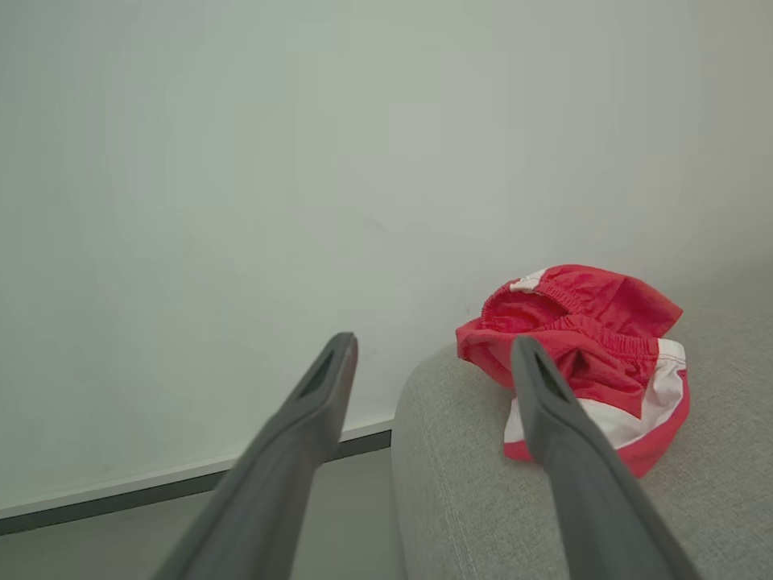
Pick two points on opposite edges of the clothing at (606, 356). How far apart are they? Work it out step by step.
Actual size ≈ 14.7 cm
Edges: (502, 286), (687, 411)
Apparent size = √((687 − 502)² + (411 − 286)²) = 223 px
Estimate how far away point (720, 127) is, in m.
0.634
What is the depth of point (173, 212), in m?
0.535
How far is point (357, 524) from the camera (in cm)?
63.8
